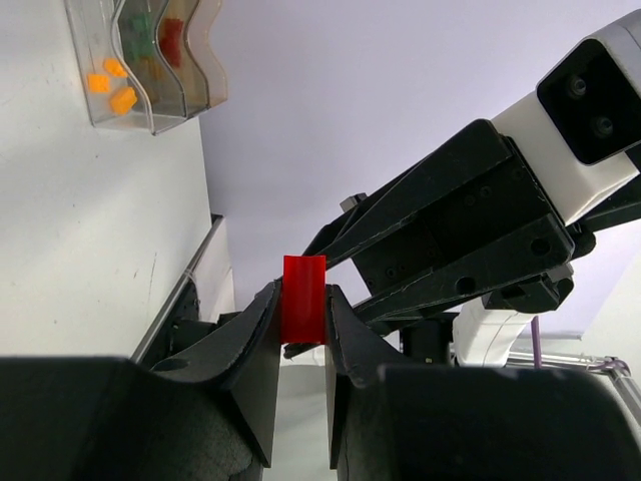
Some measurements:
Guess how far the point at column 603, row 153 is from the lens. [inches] 6.2
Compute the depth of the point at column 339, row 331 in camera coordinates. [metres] 0.094
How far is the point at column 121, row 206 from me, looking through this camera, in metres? 0.436
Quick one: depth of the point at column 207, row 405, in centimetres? 6.0
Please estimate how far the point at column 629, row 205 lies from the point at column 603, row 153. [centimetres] 8.3
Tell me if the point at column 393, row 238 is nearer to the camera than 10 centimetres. No.
